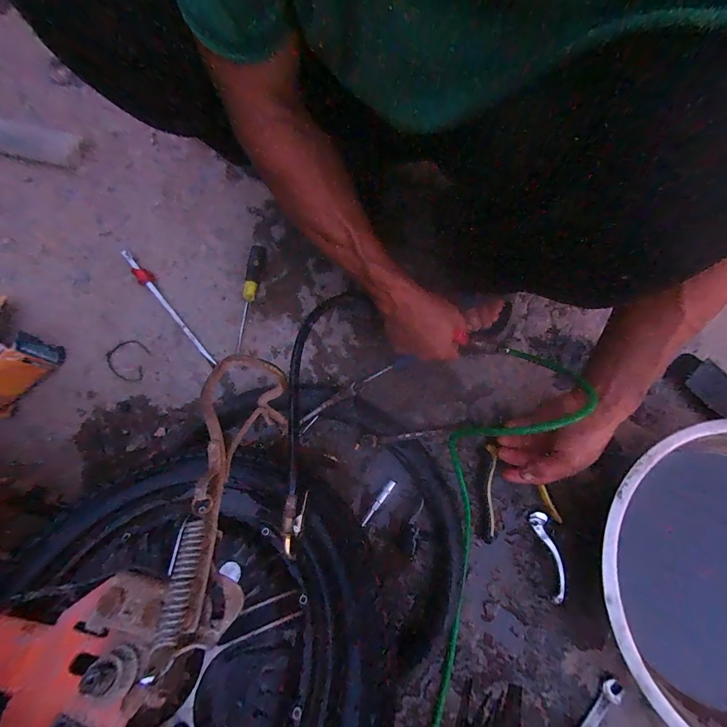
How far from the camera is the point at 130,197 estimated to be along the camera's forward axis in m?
0.621

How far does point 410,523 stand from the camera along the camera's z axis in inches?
18.51

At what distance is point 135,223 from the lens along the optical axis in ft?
1.993

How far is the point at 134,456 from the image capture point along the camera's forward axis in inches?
19.86

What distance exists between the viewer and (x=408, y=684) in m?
0.402

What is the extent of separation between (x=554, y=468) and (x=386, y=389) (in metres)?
0.245

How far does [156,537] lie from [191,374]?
286 mm

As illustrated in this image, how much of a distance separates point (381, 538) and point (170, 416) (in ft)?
1.236

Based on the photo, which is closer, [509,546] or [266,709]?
[266,709]

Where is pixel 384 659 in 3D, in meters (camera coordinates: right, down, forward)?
(0.026, 0.371, 0.408)

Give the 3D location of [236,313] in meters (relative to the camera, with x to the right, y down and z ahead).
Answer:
(-0.216, -0.085, 0.556)

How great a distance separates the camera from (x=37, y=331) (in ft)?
1.752

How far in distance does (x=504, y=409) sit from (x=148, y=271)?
63.7 cm

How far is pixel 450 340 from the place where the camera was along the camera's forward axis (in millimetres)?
434

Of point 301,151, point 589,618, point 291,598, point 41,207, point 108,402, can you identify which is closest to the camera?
point 291,598

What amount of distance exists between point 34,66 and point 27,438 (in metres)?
0.781

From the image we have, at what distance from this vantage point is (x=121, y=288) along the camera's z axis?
580mm

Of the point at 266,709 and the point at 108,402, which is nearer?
the point at 266,709

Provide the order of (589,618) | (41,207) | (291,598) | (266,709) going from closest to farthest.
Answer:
(266,709) → (291,598) → (589,618) → (41,207)

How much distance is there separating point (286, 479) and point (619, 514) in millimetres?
388

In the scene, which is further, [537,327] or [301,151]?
[537,327]

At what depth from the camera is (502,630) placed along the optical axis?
446mm

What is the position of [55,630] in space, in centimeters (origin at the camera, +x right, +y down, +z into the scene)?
(-20.3, 17.6, 21.4)
